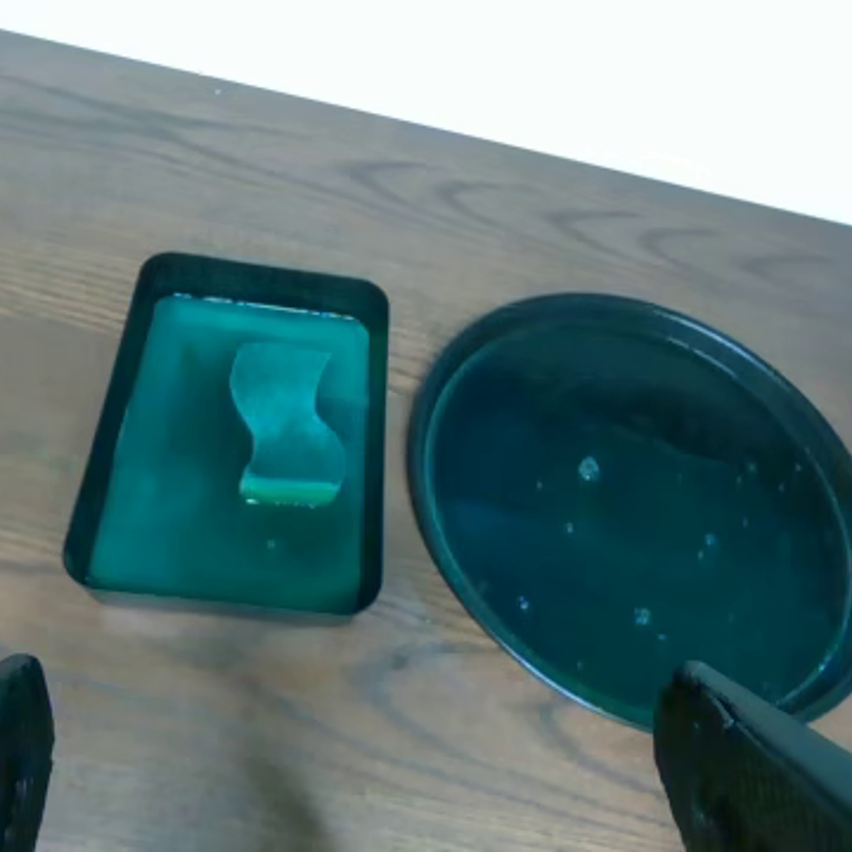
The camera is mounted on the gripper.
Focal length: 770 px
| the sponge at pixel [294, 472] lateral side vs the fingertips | left |
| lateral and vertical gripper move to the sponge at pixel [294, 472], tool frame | 4.0 cm to the left, then 17.7 cm down |
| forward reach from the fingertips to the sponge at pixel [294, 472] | 36.9 cm |
